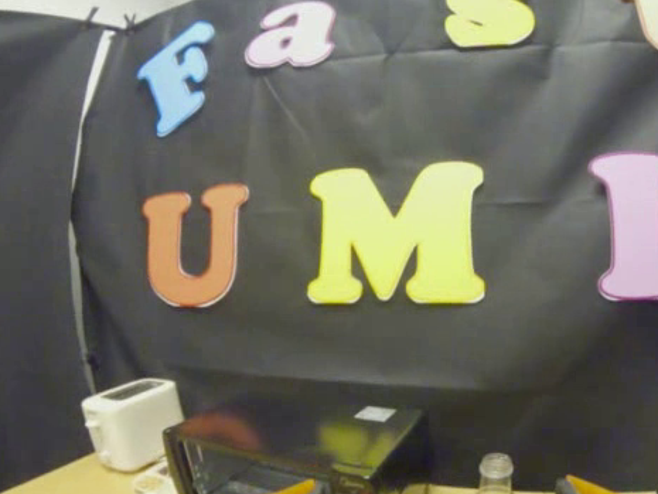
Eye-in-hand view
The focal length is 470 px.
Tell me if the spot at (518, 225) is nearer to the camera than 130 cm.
yes

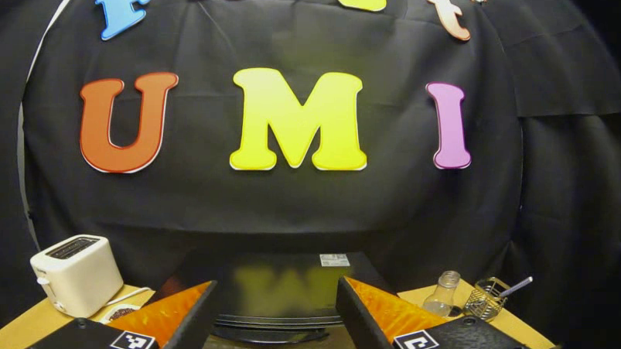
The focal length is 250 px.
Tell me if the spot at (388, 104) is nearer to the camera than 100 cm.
yes

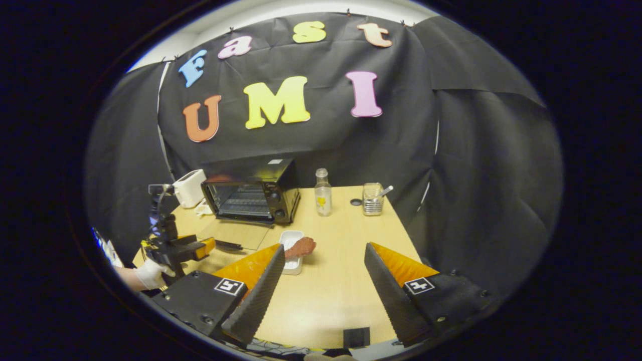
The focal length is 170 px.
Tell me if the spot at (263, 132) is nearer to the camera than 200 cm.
yes

